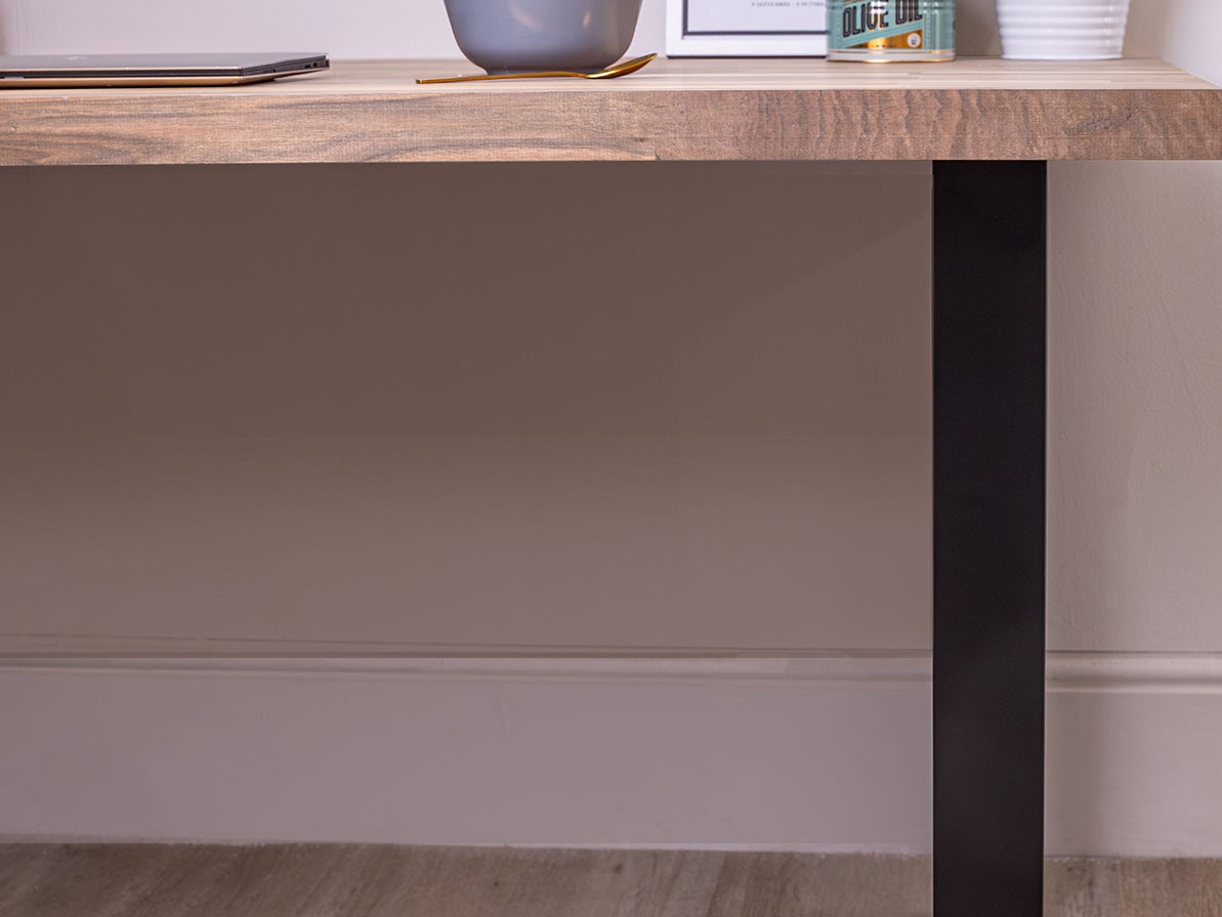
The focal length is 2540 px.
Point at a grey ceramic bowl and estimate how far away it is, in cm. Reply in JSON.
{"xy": [544, 24], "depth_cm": 182.3}
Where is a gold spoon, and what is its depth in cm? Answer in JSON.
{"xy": [592, 76], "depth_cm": 184.0}
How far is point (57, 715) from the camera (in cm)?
246.9
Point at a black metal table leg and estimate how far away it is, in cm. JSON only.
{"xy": [988, 654], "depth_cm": 180.9}
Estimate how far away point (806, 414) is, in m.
2.35
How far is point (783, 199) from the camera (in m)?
2.31
